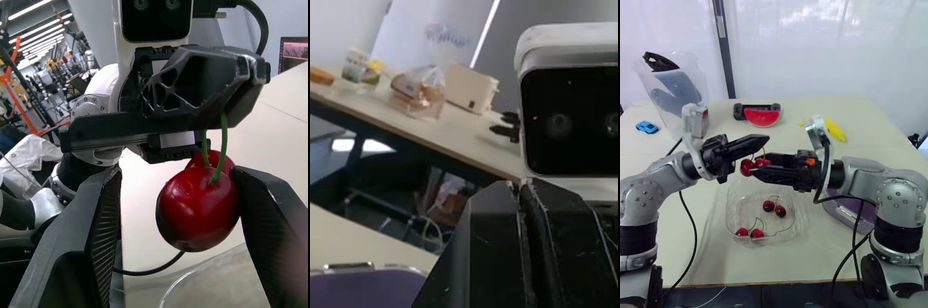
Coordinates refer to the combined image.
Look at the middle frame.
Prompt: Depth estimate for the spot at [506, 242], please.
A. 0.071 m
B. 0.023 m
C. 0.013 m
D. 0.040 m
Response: A

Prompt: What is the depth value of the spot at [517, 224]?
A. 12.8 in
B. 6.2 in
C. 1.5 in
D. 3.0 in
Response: D

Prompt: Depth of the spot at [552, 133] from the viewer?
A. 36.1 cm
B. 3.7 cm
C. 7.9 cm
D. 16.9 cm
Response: D

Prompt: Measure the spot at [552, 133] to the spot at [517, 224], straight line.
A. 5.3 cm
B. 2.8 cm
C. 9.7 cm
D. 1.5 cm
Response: C

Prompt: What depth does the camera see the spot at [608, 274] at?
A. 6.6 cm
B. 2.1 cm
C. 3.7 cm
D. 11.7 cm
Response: A

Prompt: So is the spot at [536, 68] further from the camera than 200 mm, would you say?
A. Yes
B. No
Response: B

